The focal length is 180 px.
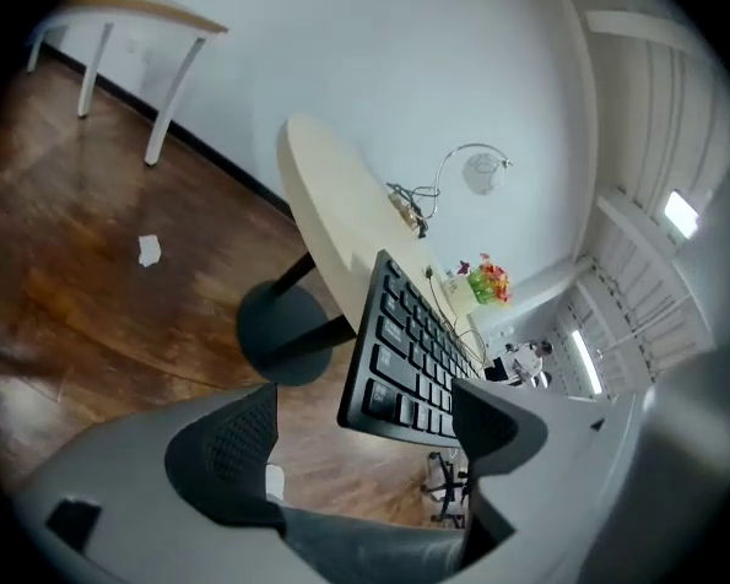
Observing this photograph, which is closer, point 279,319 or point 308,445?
point 308,445

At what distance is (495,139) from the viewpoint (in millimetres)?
887

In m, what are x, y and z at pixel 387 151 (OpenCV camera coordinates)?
(0.136, -0.892, 1.002)

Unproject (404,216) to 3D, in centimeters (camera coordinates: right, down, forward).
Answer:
(12.9, -25.0, 57.8)

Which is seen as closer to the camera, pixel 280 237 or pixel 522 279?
pixel 280 237

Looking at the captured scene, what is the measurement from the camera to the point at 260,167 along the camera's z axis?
1.037 metres

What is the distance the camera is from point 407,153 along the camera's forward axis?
1017mm

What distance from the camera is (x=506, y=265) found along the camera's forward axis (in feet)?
6.620

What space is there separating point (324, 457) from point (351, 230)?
998 millimetres

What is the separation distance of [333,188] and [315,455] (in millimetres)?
1007

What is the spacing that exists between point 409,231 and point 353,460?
1.133 m

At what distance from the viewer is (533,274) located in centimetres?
223.4

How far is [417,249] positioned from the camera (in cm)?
49.4

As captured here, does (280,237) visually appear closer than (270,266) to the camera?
No

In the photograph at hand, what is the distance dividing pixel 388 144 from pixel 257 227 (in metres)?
0.979

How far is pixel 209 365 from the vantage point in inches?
21.76

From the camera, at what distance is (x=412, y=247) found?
44.2 cm

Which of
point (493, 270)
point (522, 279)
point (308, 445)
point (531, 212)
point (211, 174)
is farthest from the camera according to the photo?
point (522, 279)

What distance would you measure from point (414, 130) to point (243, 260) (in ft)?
4.108

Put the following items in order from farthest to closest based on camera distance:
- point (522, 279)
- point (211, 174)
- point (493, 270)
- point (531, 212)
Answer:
1. point (522, 279)
2. point (531, 212)
3. point (211, 174)
4. point (493, 270)

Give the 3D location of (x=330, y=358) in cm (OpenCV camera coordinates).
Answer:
(-20.3, 39.3, 104.3)

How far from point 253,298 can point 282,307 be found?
6.57 inches

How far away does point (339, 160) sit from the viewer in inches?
12.35
